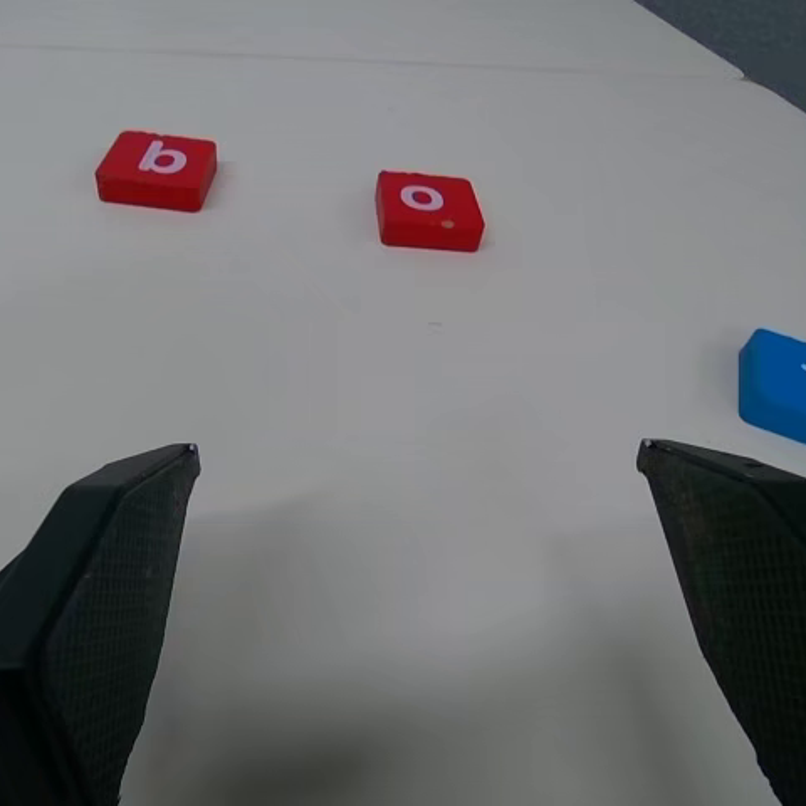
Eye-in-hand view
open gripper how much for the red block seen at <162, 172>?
Somewhere near 0.034m.
